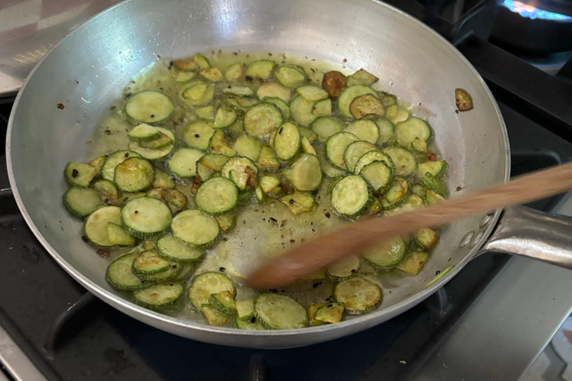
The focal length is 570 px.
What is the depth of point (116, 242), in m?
0.368
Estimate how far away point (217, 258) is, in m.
0.376
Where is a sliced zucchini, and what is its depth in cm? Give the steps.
Location: (279, 312)
Endpoints: (254, 304), (309, 321)
Span in the image = sqrt((309 - 254)**2 + (321 - 304)**2) = 58 px
Physical span ~ 3.4 cm
Distance = focal length * physical span / span in the image = 570 * 3.4 / 58 = 33.4 cm
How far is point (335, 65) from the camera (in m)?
0.498
